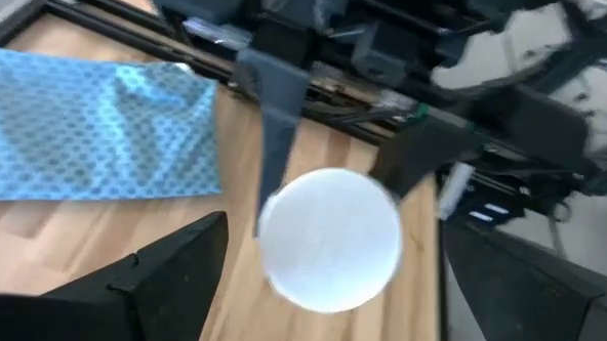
Query: Estimate depth: pixel (x=281, y=165). Measure in inches.
Result: 5.7
Query: camera to pixel (x=266, y=38) distance pls
Measure in inches.
Result: 5.2
Query: What is the distance between pixel (x=406, y=261) and pixel (x=266, y=38), measured point to point, in inches?
Result: 18.9
Query: From this vantage point, how far off is pixel (x=242, y=22), in inches?
Result: 5.3
Query: What's the range from the camera to pixel (x=406, y=261), in inches?
Result: 20.8
Query: Depth-wise, which is further back, pixel (x=146, y=250) or pixel (x=352, y=75)?
Result: pixel (x=352, y=75)
Query: 50 in — is pixel (x=419, y=208) closer than that to the camera?
Result: Yes.
Query: Work out how far pixel (x=419, y=208) is from pixel (x=146, y=250). Measure in inches.
Result: 22.7
